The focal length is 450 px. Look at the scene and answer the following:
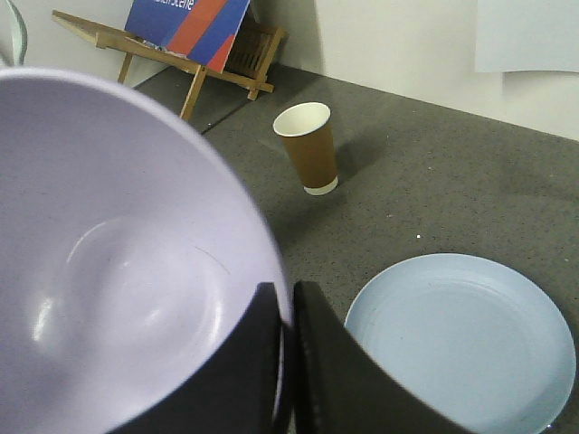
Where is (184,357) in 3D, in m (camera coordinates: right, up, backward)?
(-0.038, -0.054, -0.155)

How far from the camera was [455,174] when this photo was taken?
0.693m

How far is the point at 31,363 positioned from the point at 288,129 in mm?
595

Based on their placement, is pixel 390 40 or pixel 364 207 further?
pixel 390 40

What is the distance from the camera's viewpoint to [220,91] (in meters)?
1.099

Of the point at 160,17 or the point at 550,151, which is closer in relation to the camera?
the point at 550,151

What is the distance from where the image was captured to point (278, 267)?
125 mm

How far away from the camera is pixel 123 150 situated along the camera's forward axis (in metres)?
0.136

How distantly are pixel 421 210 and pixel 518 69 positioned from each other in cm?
24.0

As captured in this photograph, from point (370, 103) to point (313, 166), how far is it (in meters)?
0.290

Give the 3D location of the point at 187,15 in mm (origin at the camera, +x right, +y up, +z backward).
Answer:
(-220, 383, -930)

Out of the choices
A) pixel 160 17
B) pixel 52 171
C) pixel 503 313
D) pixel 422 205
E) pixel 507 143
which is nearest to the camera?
pixel 52 171

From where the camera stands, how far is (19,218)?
0.478 feet

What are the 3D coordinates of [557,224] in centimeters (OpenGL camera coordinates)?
(33.5, -3.0, -57.6)

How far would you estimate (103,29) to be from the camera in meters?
1.064

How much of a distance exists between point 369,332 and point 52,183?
0.427 m

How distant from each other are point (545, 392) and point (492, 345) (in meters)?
0.064

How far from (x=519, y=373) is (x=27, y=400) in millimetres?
434

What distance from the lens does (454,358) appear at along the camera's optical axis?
0.467 metres

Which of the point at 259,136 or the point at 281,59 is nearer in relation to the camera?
the point at 259,136

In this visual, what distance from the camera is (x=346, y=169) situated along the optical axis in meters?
0.764

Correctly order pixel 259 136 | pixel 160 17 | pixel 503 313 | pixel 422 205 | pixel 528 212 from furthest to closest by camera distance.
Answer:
pixel 160 17, pixel 259 136, pixel 422 205, pixel 528 212, pixel 503 313

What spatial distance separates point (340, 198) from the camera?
0.714 metres
